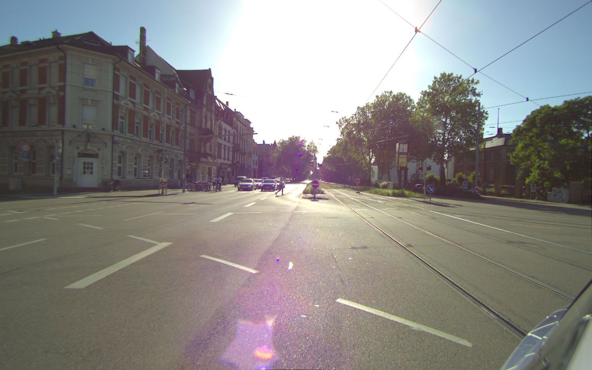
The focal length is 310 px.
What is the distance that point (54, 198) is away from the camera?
1815cm

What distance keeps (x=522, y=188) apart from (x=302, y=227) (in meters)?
48.5

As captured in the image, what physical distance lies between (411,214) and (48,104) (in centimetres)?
2899

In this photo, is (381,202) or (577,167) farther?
(577,167)

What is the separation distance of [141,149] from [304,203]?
69.3 ft

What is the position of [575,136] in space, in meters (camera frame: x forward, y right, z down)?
(34.93, 32.31, -4.97)

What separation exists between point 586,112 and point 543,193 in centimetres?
1059

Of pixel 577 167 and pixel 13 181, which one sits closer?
pixel 13 181

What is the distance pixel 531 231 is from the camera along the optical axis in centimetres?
988

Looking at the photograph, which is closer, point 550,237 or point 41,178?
point 550,237

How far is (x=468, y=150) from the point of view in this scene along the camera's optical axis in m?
44.2

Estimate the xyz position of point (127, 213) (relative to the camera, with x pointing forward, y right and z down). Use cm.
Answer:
(1138, -612, 116)

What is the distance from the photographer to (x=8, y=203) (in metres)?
15.0

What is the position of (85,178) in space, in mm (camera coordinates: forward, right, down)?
(25498, -17183, -259)

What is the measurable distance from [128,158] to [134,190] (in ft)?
14.7

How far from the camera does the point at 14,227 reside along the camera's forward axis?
8.16 m

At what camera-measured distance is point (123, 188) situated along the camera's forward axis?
27.9m

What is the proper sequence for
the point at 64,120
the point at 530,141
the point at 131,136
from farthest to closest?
the point at 530,141
the point at 131,136
the point at 64,120

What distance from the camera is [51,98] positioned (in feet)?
82.2

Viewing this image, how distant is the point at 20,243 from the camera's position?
6.25m

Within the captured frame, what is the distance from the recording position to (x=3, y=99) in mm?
27459

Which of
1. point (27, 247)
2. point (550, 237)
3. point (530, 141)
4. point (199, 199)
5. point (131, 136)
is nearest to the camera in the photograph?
point (27, 247)

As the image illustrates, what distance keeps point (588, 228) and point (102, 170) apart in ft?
100
